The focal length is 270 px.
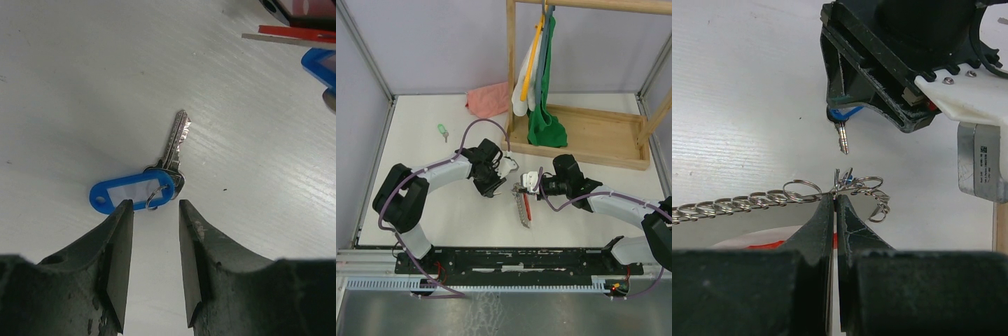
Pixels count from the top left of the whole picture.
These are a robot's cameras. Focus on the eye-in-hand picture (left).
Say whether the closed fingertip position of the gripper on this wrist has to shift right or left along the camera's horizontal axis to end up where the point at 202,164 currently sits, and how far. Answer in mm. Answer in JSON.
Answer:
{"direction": "right", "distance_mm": 26}

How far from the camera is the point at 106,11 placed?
0.360 feet

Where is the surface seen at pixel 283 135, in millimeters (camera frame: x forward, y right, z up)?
(147, 62, 17)

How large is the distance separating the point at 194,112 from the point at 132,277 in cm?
12.7

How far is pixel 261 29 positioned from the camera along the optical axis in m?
0.093

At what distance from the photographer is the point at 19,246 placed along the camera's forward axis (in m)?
0.170

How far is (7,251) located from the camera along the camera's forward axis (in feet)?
0.562

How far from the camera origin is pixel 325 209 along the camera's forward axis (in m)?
0.178

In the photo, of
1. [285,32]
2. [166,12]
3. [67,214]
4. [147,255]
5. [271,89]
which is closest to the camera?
[285,32]

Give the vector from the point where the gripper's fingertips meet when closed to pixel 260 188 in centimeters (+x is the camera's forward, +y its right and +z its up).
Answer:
(1.5, 6.2, 0.7)

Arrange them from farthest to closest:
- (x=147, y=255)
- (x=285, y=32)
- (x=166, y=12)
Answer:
(x=147, y=255) > (x=166, y=12) > (x=285, y=32)

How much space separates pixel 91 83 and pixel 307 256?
0.189 meters

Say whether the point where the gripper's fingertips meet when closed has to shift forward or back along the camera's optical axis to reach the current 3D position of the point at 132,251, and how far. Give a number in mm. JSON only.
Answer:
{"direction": "forward", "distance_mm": 32}

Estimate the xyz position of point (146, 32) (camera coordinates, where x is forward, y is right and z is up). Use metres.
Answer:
(0.115, -0.009, 0.058)

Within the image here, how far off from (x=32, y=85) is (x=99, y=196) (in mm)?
68

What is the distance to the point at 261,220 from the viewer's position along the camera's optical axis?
0.583 ft

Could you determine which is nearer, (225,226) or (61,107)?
(61,107)

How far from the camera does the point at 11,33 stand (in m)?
0.110

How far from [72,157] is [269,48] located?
0.109 meters

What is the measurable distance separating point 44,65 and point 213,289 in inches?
4.46

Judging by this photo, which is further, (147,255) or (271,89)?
(147,255)

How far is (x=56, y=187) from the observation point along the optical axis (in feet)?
0.493

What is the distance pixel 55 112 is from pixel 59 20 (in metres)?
0.040

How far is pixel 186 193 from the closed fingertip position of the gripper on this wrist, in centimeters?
2.2

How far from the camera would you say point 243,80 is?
130 mm

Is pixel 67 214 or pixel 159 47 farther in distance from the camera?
pixel 67 214

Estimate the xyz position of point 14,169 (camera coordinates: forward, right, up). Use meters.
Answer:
(0.142, -0.082, -0.001)
